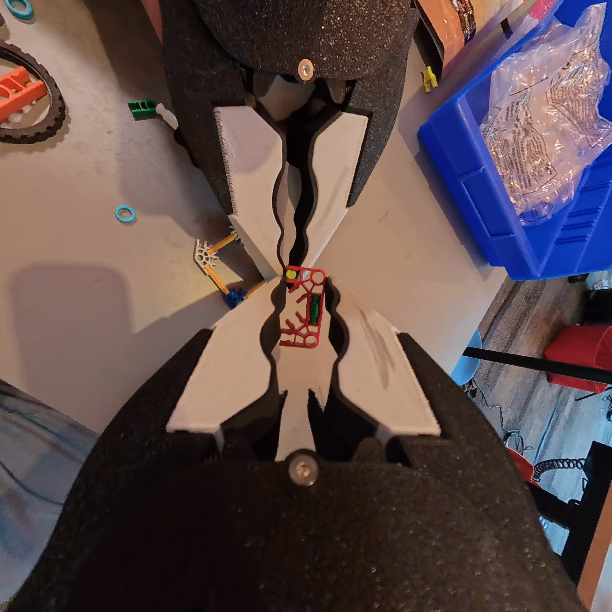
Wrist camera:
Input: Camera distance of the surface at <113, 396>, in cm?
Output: 15.0 cm
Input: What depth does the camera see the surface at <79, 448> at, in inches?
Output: 11.6 in
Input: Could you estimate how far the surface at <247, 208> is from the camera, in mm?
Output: 119 mm
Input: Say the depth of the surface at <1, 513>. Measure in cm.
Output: 24.8 cm
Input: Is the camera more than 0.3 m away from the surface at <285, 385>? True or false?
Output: false
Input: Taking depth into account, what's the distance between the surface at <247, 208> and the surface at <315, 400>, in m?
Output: 0.159 m
